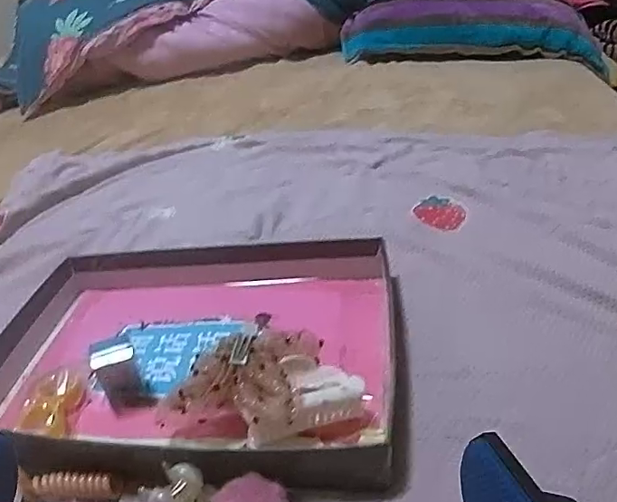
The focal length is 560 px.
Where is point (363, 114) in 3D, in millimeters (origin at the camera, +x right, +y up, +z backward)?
(94, 227, -908)

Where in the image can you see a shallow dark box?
[393, 342]

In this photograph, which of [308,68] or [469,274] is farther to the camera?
[308,68]

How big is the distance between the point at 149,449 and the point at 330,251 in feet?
0.803

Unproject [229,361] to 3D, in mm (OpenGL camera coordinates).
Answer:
(-48, -67, -332)

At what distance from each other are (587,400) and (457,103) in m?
0.691

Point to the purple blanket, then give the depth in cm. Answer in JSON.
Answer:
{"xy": [606, 370], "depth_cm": 34.3}

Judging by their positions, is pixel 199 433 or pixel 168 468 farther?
pixel 199 433

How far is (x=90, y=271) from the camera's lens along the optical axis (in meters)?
0.509

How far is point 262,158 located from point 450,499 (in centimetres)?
55.5

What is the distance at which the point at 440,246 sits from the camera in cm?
50.5

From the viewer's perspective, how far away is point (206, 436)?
0.337 metres

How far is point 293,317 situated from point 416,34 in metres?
0.976

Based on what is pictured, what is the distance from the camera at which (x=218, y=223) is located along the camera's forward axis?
1.957 ft

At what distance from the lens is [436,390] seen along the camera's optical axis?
35.2cm

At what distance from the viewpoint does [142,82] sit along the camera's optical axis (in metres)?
1.434

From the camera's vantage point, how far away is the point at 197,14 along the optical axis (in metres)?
1.392

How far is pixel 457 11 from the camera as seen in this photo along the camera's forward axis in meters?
1.175
